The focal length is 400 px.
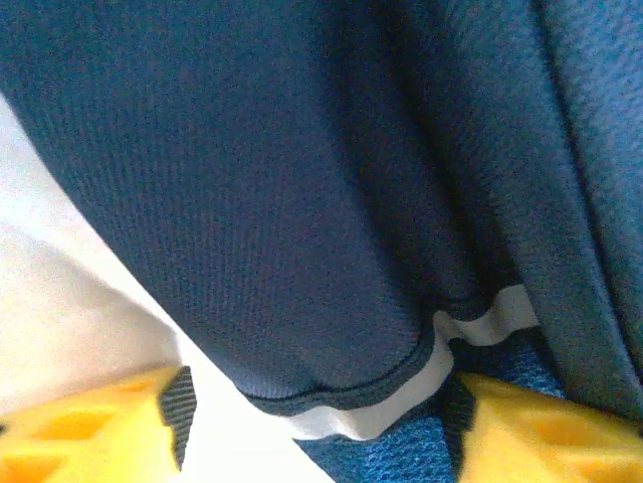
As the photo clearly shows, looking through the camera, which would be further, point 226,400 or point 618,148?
point 226,400

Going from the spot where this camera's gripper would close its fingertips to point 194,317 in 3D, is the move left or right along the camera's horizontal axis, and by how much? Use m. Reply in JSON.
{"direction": "left", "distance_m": 0.023}

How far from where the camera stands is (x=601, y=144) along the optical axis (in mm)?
49

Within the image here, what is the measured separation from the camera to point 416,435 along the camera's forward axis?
3.25 inches

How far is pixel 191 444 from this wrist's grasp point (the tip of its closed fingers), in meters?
0.039

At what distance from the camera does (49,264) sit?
7.4 cm

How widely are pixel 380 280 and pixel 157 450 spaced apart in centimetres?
5.2

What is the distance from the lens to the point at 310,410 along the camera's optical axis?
0.264 ft

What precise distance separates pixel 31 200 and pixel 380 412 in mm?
76

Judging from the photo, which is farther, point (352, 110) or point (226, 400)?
point (226, 400)

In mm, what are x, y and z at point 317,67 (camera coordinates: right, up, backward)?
(0, 27, -61)

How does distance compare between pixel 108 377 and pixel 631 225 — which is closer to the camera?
pixel 631 225

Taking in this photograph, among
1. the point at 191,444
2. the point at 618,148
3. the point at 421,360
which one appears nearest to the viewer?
the point at 618,148

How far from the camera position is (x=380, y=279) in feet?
0.236

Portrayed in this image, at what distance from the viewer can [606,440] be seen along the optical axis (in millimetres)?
61

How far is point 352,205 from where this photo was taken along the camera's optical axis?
0.221 feet

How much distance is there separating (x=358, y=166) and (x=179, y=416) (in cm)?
6.3

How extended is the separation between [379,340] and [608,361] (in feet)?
0.122

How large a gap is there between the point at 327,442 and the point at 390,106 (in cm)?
7.0

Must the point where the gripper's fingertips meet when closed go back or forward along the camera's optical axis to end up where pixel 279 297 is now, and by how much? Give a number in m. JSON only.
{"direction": "back", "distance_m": 0.022}

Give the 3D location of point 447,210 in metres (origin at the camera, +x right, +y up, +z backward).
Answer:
(0.023, 0.006, -0.070)

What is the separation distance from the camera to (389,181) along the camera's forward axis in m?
0.069

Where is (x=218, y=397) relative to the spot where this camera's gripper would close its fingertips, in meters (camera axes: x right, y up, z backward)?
(-0.026, -0.006, -0.010)

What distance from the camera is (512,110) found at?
2.01 inches

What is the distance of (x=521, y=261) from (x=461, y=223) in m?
0.012

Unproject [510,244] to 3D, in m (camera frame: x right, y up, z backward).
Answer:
(0.032, 0.000, -0.064)

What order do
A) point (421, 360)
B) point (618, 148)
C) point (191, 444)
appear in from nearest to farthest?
1. point (618, 148)
2. point (421, 360)
3. point (191, 444)
